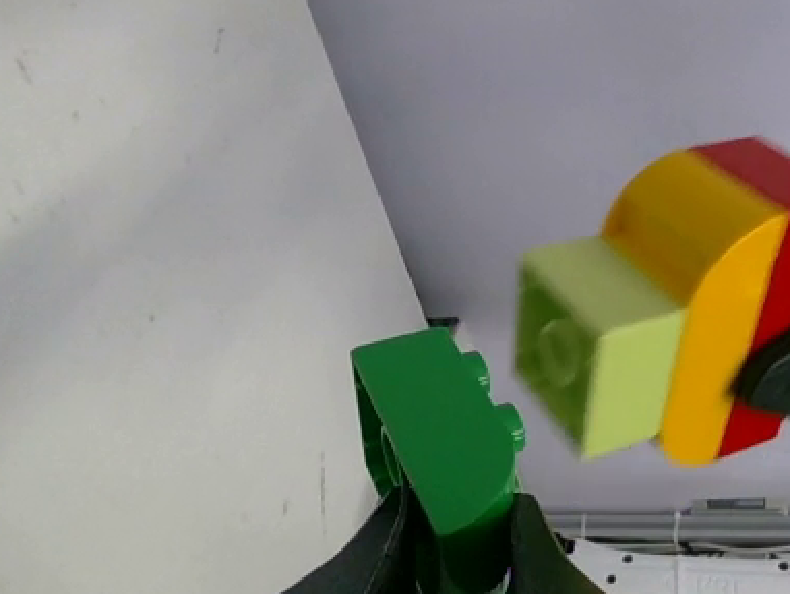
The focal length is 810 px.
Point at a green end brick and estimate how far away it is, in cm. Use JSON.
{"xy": [596, 328], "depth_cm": 14.4}
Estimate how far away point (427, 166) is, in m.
0.675
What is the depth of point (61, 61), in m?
0.365
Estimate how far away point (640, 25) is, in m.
0.572
